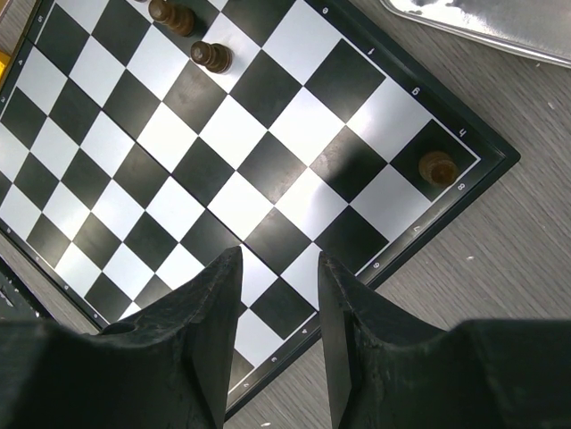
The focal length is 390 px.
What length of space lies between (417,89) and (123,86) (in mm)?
176

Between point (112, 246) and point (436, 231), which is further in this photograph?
point (112, 246)

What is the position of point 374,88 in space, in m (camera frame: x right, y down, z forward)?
(0.047, -0.067, 0.204)

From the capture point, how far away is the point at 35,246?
0.292 meters

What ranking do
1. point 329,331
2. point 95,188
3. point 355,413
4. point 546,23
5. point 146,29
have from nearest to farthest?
1. point 355,413
2. point 329,331
3. point 546,23
4. point 146,29
5. point 95,188

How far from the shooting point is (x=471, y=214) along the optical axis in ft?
0.724

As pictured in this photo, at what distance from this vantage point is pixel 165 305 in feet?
0.298

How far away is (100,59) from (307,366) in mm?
246

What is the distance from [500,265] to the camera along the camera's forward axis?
22.3cm

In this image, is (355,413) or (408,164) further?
(408,164)

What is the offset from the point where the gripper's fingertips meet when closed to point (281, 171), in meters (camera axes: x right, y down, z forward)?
(0.001, -0.043, 0.078)

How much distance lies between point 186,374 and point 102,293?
0.814 ft

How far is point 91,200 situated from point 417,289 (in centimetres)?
22.7

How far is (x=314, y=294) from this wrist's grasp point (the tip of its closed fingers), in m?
0.099

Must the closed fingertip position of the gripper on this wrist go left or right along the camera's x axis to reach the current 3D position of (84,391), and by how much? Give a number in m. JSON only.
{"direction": "left", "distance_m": 0.019}

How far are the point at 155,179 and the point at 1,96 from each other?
0.132 metres

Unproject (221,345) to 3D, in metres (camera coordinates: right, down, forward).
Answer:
(-0.017, 0.035, 0.104)

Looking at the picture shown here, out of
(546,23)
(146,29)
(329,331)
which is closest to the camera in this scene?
(329,331)

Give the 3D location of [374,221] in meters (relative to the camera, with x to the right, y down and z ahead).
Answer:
(0.051, 0.004, 0.220)

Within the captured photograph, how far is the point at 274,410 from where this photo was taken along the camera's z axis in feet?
0.945

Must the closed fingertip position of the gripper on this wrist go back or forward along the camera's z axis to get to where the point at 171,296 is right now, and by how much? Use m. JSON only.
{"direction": "back", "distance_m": 0.051}

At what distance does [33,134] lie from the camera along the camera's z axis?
26.9cm

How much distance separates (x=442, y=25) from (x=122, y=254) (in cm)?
24.5

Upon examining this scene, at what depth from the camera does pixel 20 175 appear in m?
0.281

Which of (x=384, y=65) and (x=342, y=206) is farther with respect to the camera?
(x=342, y=206)

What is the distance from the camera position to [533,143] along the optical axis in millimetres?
205

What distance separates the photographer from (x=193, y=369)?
2.90 inches
